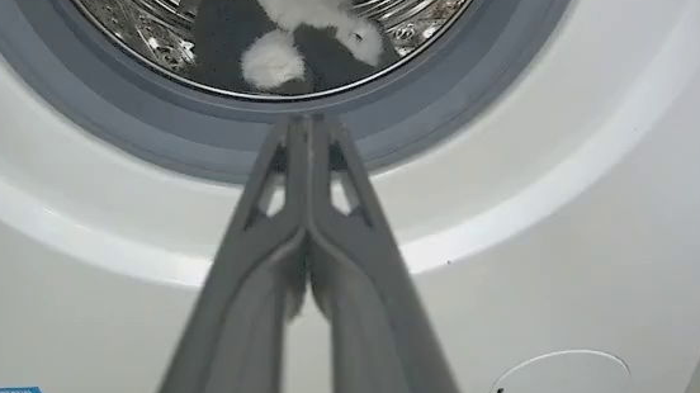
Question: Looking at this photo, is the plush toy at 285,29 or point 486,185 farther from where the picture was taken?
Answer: the plush toy at 285,29

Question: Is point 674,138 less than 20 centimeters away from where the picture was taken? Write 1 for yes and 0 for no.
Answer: 0

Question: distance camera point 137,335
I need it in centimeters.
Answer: around 47 centimeters

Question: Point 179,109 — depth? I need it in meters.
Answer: around 0.42 meters

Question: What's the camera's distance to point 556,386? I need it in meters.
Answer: around 0.54 meters

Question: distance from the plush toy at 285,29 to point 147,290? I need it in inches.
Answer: around 9 inches

